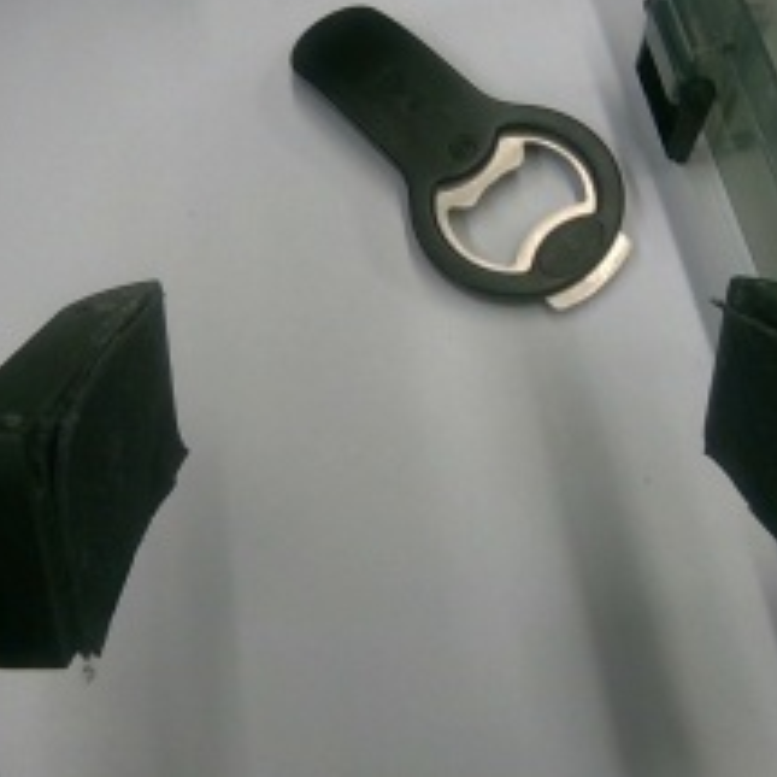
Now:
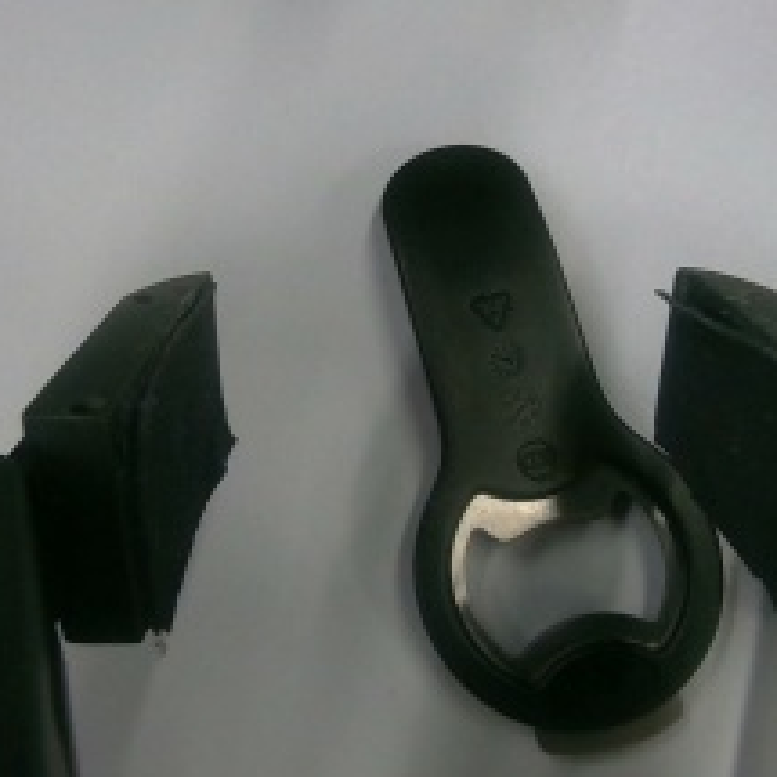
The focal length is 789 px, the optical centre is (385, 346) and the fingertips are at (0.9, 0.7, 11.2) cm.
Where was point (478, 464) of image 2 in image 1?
[428, 169]
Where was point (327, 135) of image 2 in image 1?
[240, 61]
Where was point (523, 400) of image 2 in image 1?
[436, 118]
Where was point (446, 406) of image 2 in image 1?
[391, 147]
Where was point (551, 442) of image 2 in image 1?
[466, 135]
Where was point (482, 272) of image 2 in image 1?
[375, 67]
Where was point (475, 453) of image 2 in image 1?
[422, 164]
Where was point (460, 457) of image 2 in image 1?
[415, 172]
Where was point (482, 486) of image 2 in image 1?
[437, 180]
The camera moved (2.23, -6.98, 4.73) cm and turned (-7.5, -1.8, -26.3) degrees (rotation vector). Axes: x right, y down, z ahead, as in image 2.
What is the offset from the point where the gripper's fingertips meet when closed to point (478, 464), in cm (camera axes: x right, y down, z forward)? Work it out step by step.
Same point in image 1: (428, 169)
Lens distortion: small
Without the rotation = (428, 169) rotated by (7.5, 1.8, 26.3) degrees = (555, 105)
Parallax in y = 105 − 464 = -359 px
Pixels from centre = 105 − 346 = -241 px
Depth = (focal length × move down − pixels from centre × move ahead) ÷ parallax = (789 × (-6.98) − (-241) × 4.73) ÷ (-359) = (-5507.22 − (-1139.93)) ÷ (-359) = -4367.29 ÷ (-359) = 12.2 cm
Right of the camera = (x − centre x) × depth ÷ focal length = (478 − 385) × 12.2 ÷ 789 = 1.4 cm
Down from the camera = (y − centre y) × depth ÷ focal length = (464 − 346) × 12.2 ÷ 789 = 1.8 cm
From the fingertips = (right, down, depth) − fingertips = (1.4, 1.8, 12.2) − (0.9, 0.7, 11.2) = (0.5, 1.1, 1.0) cm
Between the fingers? maybe
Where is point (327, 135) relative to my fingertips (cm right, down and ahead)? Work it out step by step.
Same point in image 1: (240, 61)
Lens distortion: small
Without the rotation = (240, 61) rotated by (7.5, 1.8, 26.3) degrees = (430, -90)
Parallax in y = -90 − 135 = -225 px
Pixels from centre = -90 − 346 = -436 px
Depth = (focal length × move down − pixels from centre × move ahead) ÷ parallax = (789 × (-6.98) − (-436) × 4.73) ÷ (-225) = (-5507.22 − (-2062.28)) ÷ (-225) = -3444.94 ÷ (-225) = 15.3 cm
Right of the camera = (x − centre x) × depth ÷ focal length = (327 − 385) × 15.3 ÷ 789 = -1.1 cm
Down from the camera = (y − centre y) × depth ÷ focal length = (135 − 346) × 15.3 ÷ 789 = -4.1 cm
From the fingertips = (right, down, depth) − fingertips = (-1.1, -4.1, 15.3) − (0.9, 0.7, 11.2) = (-2.0, -4.8, 4.1) cm
Between the fingers? no
